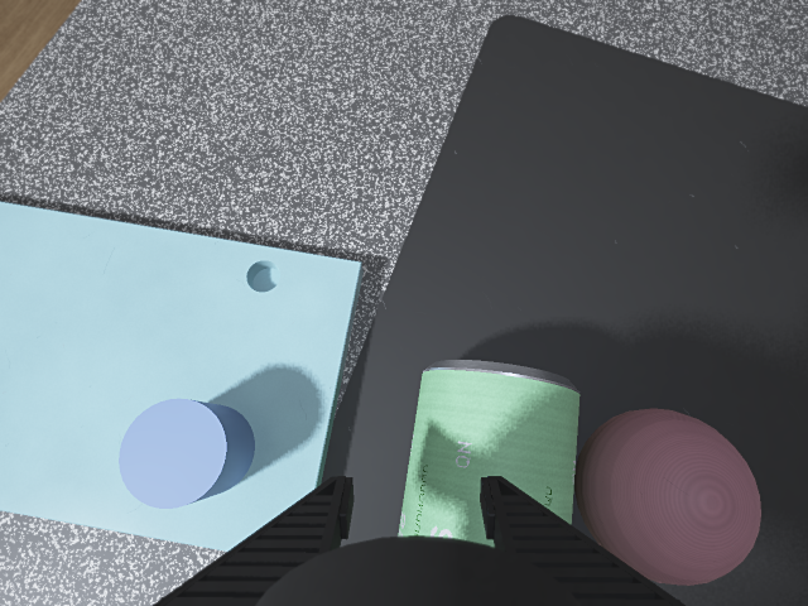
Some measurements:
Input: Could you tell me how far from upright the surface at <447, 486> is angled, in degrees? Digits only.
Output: 53
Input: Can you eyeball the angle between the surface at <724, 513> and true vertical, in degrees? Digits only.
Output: 80
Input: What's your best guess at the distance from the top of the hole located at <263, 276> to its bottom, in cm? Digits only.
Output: 1.2
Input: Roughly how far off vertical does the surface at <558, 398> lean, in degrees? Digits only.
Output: 58
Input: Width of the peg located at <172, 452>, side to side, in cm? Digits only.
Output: 3.9
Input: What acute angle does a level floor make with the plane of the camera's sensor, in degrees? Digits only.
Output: 15
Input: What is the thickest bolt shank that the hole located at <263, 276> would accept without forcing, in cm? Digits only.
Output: 1.6
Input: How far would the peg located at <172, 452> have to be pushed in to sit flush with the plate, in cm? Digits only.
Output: 3.9
